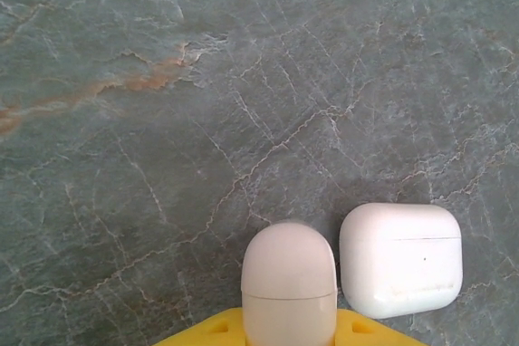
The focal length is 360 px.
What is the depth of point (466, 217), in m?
0.19
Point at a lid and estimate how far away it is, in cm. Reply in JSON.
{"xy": [288, 259], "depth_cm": 7.4}
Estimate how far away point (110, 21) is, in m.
0.11
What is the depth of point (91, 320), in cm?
10.1
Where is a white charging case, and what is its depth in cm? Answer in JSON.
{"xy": [401, 259], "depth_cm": 13.3}
